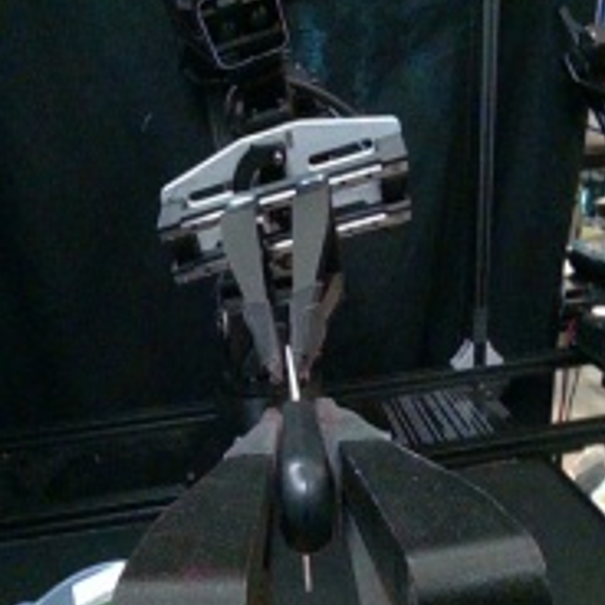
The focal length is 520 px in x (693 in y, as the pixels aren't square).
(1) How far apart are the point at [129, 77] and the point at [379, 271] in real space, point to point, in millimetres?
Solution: 382 millimetres
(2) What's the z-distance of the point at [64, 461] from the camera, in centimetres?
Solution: 65.2 centimetres
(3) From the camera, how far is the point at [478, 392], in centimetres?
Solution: 69.2 centimetres
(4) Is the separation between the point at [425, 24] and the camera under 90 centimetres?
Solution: yes
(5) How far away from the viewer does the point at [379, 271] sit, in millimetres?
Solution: 721 millimetres
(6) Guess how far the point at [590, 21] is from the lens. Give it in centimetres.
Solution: 68.2 centimetres
